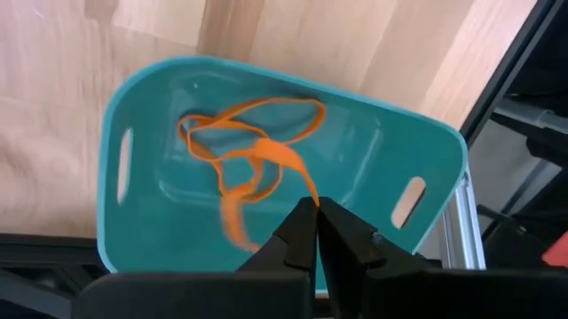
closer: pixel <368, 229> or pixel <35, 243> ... pixel <368, 229>
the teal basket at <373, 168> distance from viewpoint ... 188 millimetres
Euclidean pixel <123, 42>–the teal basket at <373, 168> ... 155 millimetres
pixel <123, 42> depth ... 130 millimetres
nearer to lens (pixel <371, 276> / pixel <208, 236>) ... pixel <371, 276>
